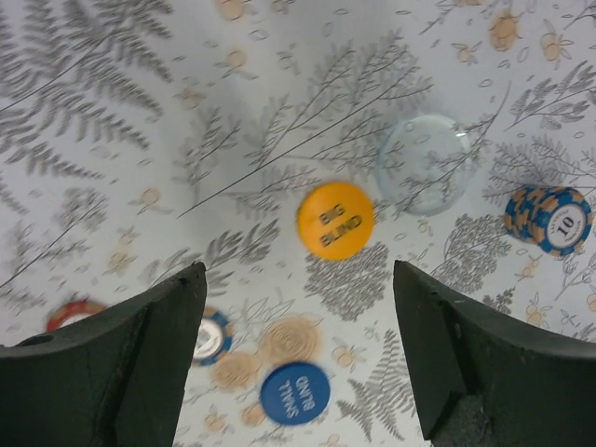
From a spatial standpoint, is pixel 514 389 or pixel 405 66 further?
pixel 405 66

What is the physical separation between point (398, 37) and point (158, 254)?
0.614 feet

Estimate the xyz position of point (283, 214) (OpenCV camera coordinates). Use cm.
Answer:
(-1.2, -0.6, 22.1)

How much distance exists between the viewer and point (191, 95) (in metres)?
0.194

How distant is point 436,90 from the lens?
0.223 metres

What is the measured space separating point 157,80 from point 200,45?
1.14 inches

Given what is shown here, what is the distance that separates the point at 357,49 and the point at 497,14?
9.3 centimetres

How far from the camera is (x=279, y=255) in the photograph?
0.226 meters

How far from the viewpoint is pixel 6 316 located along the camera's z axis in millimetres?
201

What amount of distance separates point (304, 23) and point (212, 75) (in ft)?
0.190

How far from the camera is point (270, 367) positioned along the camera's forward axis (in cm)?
24.4

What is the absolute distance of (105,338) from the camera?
0.076 meters

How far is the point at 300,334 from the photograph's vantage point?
0.242 m

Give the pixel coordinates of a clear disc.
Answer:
(426, 163)

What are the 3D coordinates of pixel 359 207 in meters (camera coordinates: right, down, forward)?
(0.035, -0.011, 0.227)

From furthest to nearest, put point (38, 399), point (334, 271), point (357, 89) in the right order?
point (334, 271) > point (357, 89) > point (38, 399)

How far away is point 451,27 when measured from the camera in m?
0.216

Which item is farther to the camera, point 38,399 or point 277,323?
point 277,323
